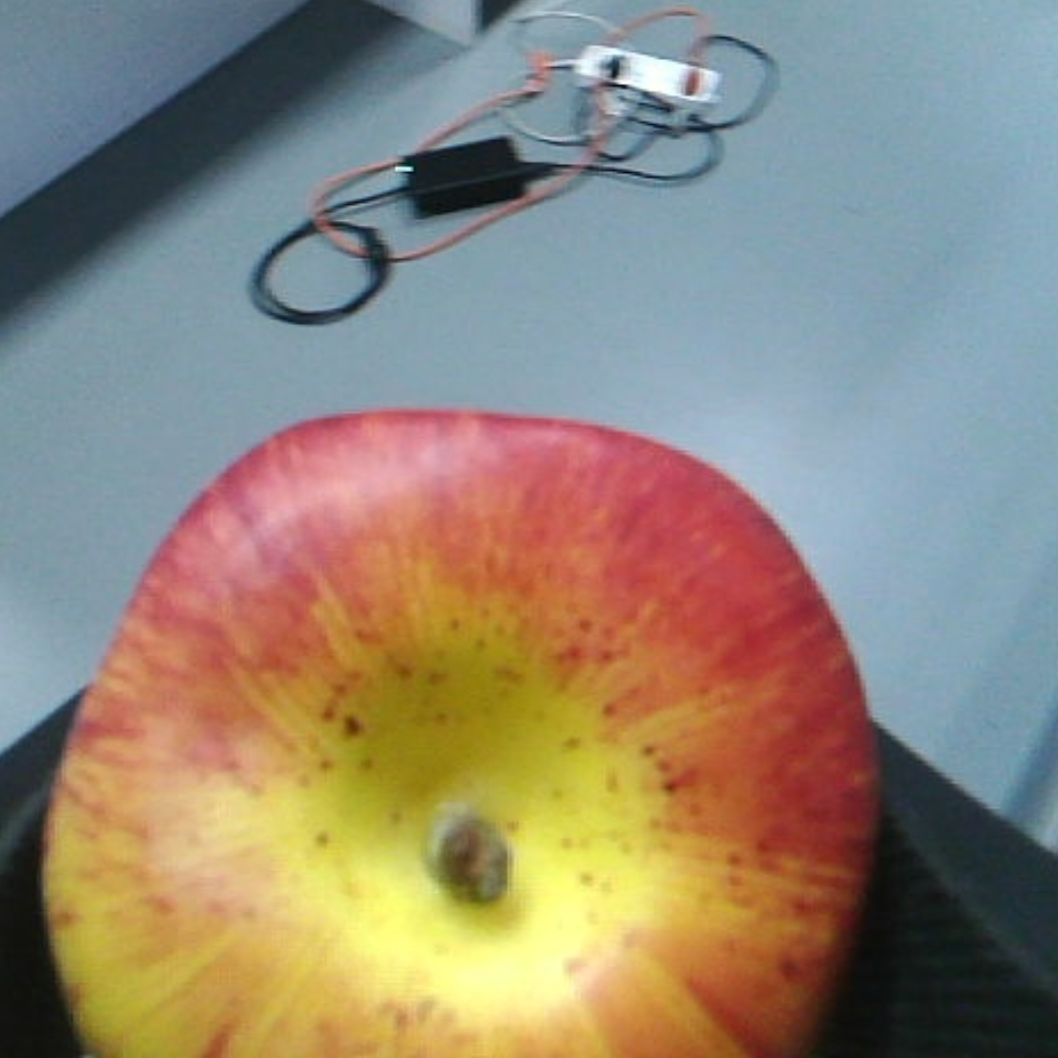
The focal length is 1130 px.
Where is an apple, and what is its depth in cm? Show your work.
Pixel: (474, 750)
Edges: (71, 734), (874, 734)
Apparent span = 874 - 71 = 803 px
Physical span ~ 6.1 cm
Distance = focal length * physical span / apparent span = 1130 * 6.1 / 803 = 8.6 cm
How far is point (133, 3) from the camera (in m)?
1.689
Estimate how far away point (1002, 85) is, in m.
1.833
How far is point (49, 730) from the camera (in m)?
0.096
